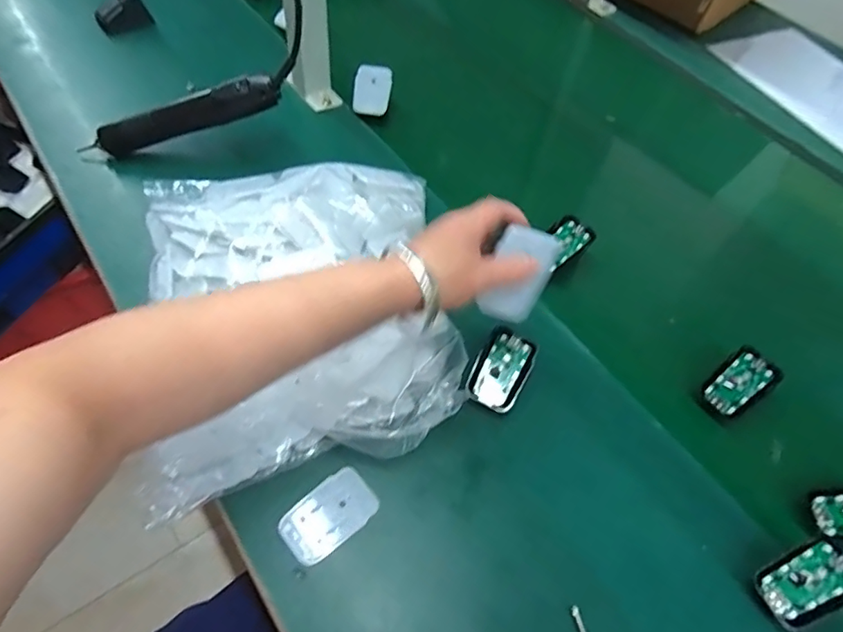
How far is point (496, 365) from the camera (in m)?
0.458
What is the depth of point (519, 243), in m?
0.388
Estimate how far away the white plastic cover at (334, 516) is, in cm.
40.3
